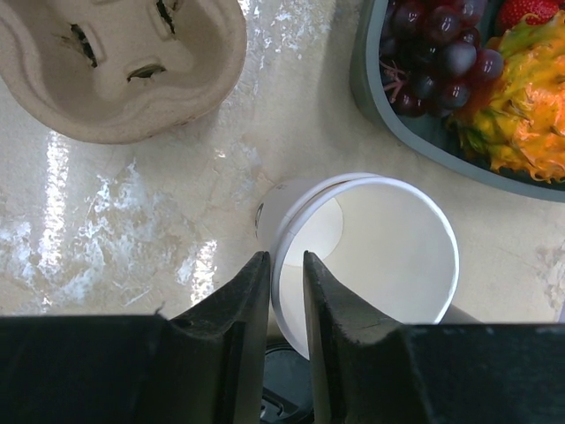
hand lateral shift for the cup	Right by 2.1 inches.
the cup forward separation from fingertips along the gripper's axis	1.3 inches.
